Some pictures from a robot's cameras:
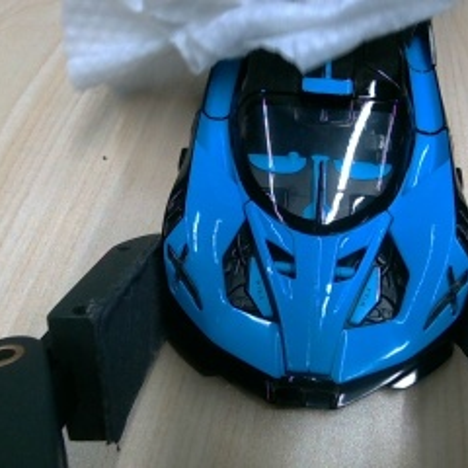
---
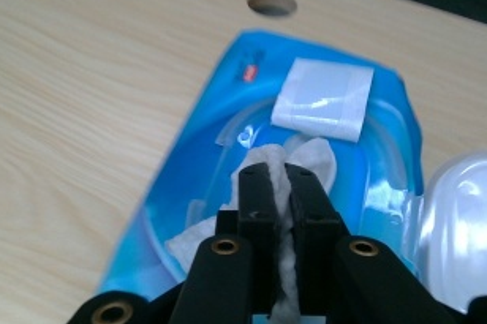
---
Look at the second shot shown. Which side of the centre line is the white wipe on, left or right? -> Right.
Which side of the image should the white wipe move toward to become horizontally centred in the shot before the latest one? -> Right.
